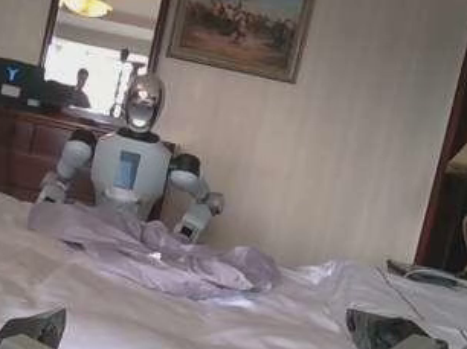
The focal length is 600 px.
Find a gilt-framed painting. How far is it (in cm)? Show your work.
Position in the image: (241, 19)
Edges: (178, 6), (304, 33)
Size in the image = √((304 - 178)² + (33 - 6)²) = 129 px
Real size ≈ 78.5 cm
Distance = focal length × real size / size in the image = 600 × 78.5 / 129 = 365.1 cm
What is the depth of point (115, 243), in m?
1.297
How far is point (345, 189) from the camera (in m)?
3.663
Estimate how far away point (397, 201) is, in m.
3.647
